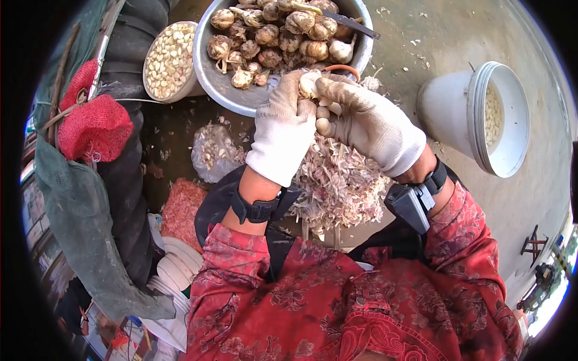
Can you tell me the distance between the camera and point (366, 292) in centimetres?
20.0

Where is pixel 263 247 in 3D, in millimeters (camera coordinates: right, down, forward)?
(-60, 96, 262)

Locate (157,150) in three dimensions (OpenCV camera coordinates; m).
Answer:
(-0.745, -0.169, 0.722)

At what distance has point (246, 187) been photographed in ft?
0.73

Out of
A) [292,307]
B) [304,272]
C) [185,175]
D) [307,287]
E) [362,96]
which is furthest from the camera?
[185,175]

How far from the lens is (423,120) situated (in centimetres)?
57.5

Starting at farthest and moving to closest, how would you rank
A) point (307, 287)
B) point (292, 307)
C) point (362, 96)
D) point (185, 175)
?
1. point (185, 175)
2. point (307, 287)
3. point (292, 307)
4. point (362, 96)

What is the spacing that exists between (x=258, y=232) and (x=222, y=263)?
2.82 inches

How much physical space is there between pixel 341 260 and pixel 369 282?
5.28 inches

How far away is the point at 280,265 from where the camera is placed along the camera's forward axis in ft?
1.14

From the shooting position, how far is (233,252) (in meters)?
0.23

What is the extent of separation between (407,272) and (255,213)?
0.24 metres

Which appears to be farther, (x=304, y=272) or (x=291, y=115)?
(x=304, y=272)

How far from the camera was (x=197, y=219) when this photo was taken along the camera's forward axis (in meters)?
0.29

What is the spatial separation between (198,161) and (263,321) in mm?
684

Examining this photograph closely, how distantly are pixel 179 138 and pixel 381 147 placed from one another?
83.2 cm

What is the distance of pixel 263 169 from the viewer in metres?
0.21

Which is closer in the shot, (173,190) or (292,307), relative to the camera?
(292,307)

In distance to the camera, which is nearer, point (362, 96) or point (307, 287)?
point (362, 96)

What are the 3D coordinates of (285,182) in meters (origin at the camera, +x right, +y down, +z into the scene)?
(-0.022, -0.002, 0.230)

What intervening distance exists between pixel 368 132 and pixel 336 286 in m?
0.20

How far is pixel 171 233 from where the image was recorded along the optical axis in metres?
0.61

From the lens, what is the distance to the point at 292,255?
1.216 feet
